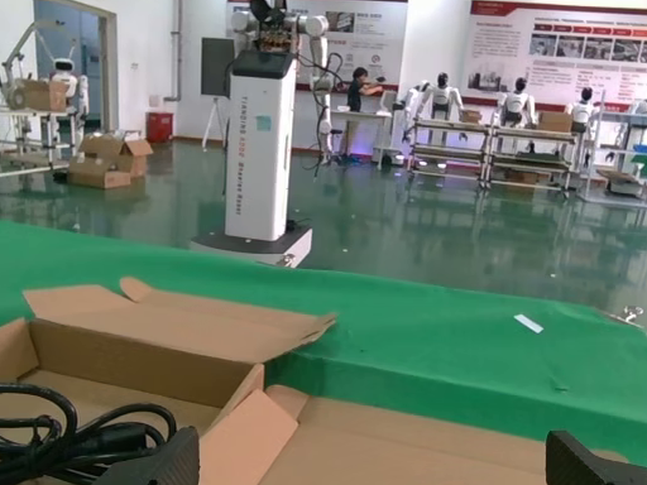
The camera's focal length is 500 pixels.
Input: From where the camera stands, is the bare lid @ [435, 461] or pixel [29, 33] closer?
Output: bare lid @ [435, 461]
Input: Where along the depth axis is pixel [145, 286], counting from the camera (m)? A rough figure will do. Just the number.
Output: 0.7
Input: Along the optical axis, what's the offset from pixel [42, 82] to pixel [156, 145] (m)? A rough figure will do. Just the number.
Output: 2.2
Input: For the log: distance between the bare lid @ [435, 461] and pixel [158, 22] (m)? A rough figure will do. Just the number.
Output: 7.4
